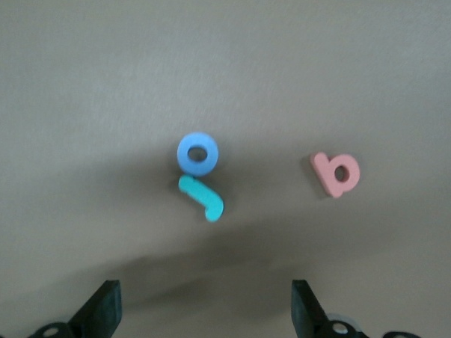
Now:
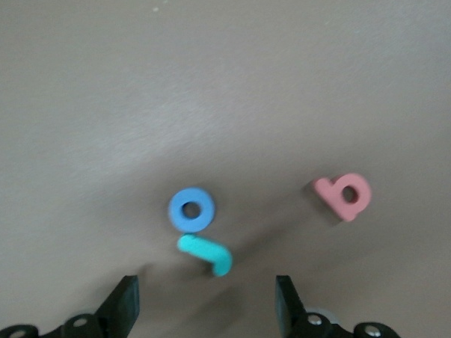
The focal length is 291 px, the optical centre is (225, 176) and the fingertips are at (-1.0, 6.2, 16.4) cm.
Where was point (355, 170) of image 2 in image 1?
[350, 153]
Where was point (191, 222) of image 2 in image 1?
[194, 165]
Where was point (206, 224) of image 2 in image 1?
[208, 171]
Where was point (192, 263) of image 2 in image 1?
[186, 204]
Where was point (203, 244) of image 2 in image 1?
[200, 187]
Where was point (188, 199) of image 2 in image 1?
[197, 143]
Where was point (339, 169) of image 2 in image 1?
[337, 149]
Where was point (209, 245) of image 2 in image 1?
[206, 190]
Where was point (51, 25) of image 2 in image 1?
out of view
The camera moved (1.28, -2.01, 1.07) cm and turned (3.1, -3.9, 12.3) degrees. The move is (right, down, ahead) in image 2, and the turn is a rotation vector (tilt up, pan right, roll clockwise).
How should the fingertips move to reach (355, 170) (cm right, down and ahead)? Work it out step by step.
Match in image 1: (350, 153)
Lens distortion: small
Corrected for the turn = (350, 153) rotated by (-3.1, 3.9, -12.3) degrees = (367, 139)
Shift in y = 139 - 170 = -31 px
Pixels from centre = 139 - 176 = -37 px
Depth = (focal length * move down - pixels from centre * move ahead) / shift = (291 * (-2.01) - (-37) * 1.07) / (-31) = (-584.91 - (-39.59)) / (-31) = -545.32 / (-31) = 17.6 cm
Right of the camera = (x - centre x) * depth / focal length = (355 - 225) * 17.6 / 291 = 7.9 cm
Down from the camera = (y - centre y) * depth / focal length = (170 - 176) * 17.6 / 291 = -0.4 cm
From the fingertips = (right, down, depth) - fingertips = (7.9, -0.4, 17.6) - (-1.0, 6.2, 16.4) = (8.9, -6.6, 1.2) cm
If I closed now, would that point be between the fingertips? no
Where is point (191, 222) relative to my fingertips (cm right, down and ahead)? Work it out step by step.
Match in image 1: (194, 165)
Lens distortion: small
Corrected for the turn = (194, 165) rotated by (-3.1, 3.9, -12.3) degrees = (214, 185)
Shift in y = 185 - 222 = -37 px
Pixels from centre = 185 - 176 = 9 px
Depth = (focal length * move down - pixels from centre * move ahead) / shift = (291 * (-2.01) - 9 * 1.07) / (-37) = (-584.91 - 9.63) / (-37) = -594.54 / (-37) = 16.1 cm
Right of the camera = (x - centre x) * depth / focal length = (191 - 225) * 16.1 / 291 = -1.9 cm
Down from the camera = (y - centre y) * depth / focal length = (222 - 176) * 16.1 / 291 = 2.5 cm
From the fingertips = (right, down, depth) - fingertips = (-1.9, 2.5, 16.1) - (-1.0, 6.2, 16.4) = (-0.9, -3.7, -0.3) cm
If I closed now, would that point be between the fingertips? no
